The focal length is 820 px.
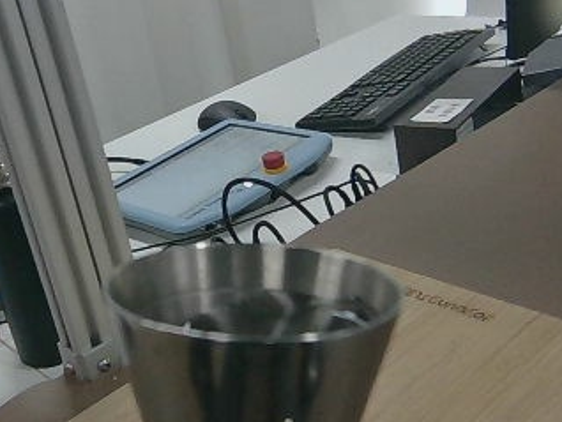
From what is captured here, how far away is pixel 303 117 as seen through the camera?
131.2 centimetres

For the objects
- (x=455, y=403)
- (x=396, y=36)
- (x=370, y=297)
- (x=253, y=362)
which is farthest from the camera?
(x=396, y=36)

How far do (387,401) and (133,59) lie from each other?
8.211 ft

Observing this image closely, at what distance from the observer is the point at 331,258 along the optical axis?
0.15 m

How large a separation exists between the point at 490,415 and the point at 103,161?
0.28 m

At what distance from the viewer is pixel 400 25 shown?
1732mm

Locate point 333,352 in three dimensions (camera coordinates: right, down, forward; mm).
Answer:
(7, 19, 116)

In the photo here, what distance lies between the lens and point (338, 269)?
147 mm

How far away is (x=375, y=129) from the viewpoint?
120.4 cm

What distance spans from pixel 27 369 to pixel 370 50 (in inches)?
40.32

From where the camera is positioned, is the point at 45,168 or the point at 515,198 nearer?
the point at 45,168

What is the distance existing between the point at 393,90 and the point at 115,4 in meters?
1.72

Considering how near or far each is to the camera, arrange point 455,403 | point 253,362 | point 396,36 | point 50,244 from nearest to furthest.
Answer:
point 253,362
point 455,403
point 50,244
point 396,36

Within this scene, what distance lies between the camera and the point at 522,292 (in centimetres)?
60.9

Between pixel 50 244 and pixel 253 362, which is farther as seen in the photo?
pixel 50 244

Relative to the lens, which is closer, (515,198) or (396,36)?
(515,198)

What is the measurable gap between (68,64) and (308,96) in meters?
0.92

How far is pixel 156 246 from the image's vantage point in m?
0.94

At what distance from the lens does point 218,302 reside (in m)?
0.15

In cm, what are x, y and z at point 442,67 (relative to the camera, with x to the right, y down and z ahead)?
(25.4, -22.8, 132.9)

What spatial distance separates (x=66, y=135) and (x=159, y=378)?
42.1 centimetres

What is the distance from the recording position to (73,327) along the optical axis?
21.88 inches

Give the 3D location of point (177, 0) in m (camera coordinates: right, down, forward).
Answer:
(-0.343, -0.704, 2.695)
